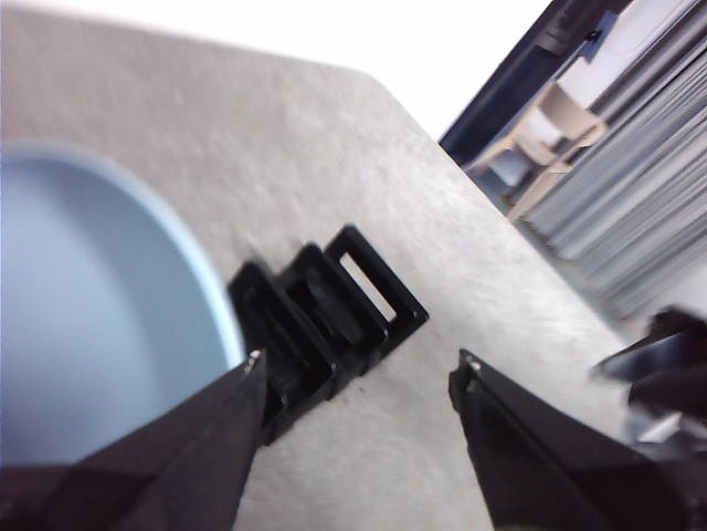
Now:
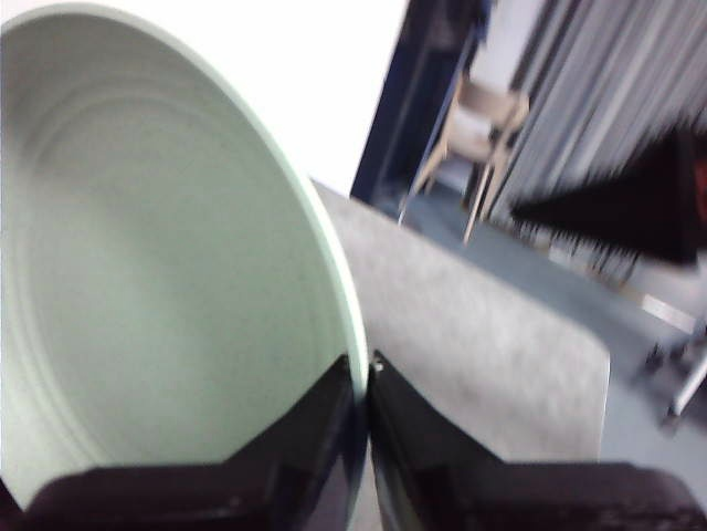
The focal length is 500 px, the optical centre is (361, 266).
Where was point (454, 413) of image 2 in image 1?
[519, 374]
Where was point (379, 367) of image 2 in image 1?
on the gripper
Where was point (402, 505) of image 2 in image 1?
on the gripper
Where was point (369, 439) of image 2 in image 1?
on the gripper
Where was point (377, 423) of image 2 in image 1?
on the gripper
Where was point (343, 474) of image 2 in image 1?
on the gripper
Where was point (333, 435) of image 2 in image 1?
on the gripper
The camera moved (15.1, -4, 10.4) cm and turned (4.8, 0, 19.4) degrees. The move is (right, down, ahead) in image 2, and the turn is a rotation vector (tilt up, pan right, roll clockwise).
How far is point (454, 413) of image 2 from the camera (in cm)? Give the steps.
In image 1: (519, 374)
Lens distortion: small
With the camera's turn undone = (519, 374) rotated by (-4.8, 0, -19.4) degrees = (556, 358)
Disparity in x = 556 - 454 = 102 px
Pixels from centre = 556 - 361 = 195 px
Depth = (focal length · move right - pixels from centre · move ahead) / disparity = (500 · 15.1 - 195 · 10.4) / 102 = (7550 - 2028) / 102 = 5522 / 102 = 54.1 cm
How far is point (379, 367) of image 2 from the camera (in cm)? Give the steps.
In image 1: it moves with the camera, so can't triangulate
Depth by eye ≈ 11.7 cm
